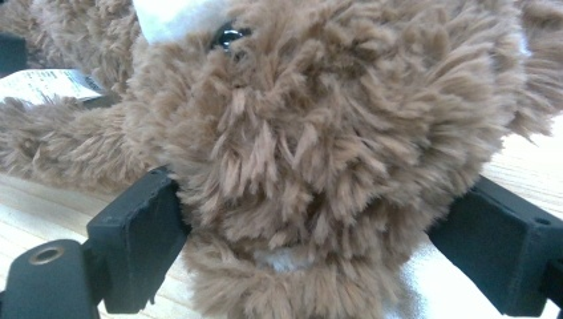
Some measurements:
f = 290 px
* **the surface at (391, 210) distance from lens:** 6.9 centimetres
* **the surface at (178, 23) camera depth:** 6.8 centimetres
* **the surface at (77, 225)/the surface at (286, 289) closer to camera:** the surface at (286, 289)
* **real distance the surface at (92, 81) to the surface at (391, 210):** 16.2 centimetres
